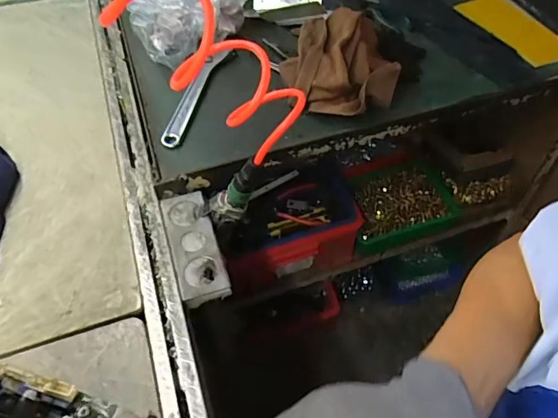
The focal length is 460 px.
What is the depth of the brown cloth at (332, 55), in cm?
73.4
